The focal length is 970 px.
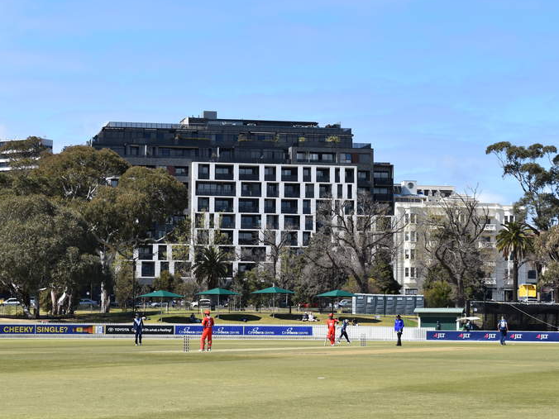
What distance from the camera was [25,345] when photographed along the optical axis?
188ft

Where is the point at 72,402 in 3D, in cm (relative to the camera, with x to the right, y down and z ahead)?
(-471, 440, 2210)

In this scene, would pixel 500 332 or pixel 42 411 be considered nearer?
pixel 42 411

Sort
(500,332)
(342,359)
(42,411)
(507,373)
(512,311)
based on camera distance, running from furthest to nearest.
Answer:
(512,311), (500,332), (342,359), (507,373), (42,411)

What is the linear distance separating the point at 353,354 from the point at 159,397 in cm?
2592

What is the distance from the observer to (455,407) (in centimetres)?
2201

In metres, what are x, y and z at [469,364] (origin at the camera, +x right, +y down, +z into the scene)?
(7.99, 6.52, 41.50)

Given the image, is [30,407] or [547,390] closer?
[30,407]

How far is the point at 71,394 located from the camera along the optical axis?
2420 cm

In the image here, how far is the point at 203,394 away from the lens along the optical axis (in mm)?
24431

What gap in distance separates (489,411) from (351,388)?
6.24 m

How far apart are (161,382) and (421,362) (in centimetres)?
1696

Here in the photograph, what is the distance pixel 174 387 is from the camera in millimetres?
26689

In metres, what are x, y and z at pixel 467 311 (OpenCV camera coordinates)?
(15.32, 8.35, 80.12)

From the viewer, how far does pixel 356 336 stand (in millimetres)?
77745

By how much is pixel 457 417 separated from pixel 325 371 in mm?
14712

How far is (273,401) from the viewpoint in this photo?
75.4ft

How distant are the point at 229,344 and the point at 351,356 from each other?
52.1ft

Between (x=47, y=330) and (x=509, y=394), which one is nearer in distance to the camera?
(x=509, y=394)

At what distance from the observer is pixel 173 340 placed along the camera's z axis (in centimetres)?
6948

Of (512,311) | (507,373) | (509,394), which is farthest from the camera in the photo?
(512,311)

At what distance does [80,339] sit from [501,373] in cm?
4355

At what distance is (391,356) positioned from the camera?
157ft
